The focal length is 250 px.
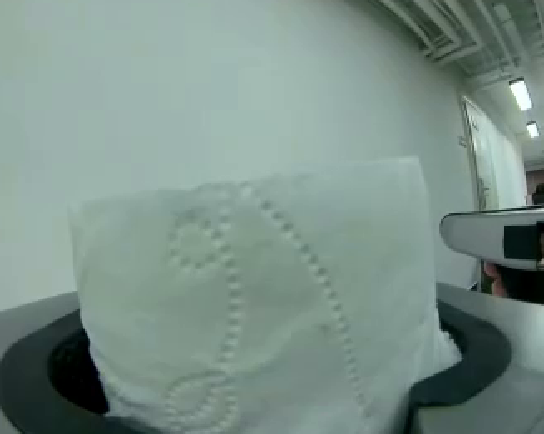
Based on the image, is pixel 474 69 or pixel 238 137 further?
pixel 474 69

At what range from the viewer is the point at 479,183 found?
93.57 inches

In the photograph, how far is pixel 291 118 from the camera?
97.4 cm

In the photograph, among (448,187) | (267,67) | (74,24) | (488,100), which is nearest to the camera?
(74,24)

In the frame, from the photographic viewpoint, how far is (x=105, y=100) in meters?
0.605

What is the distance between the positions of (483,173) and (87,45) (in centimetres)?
369.5

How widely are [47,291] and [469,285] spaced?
3.084 m

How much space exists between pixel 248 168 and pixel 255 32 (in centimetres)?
61.7

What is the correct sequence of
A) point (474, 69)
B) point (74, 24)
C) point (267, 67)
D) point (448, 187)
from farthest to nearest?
point (474, 69)
point (448, 187)
point (267, 67)
point (74, 24)

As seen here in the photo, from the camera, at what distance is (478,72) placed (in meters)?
2.321

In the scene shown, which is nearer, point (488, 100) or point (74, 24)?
point (74, 24)

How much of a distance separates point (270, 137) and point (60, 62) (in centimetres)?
76.3

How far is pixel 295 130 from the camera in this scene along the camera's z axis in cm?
98.2

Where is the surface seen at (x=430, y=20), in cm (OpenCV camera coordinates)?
(143.0, -164.1, 155.7)

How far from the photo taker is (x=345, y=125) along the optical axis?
3.804ft

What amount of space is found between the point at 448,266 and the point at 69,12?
2761 millimetres

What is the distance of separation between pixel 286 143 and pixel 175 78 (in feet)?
1.591

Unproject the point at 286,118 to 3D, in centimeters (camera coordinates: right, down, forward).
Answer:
(6.3, -39.6, 96.2)

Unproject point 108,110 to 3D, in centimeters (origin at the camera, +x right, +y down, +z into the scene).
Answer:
(-48.6, -29.6, 61.4)

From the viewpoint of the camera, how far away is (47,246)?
1.830ft

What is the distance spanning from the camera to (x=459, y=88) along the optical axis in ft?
7.659

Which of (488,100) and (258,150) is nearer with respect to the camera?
(258,150)

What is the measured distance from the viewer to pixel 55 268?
1.877 feet
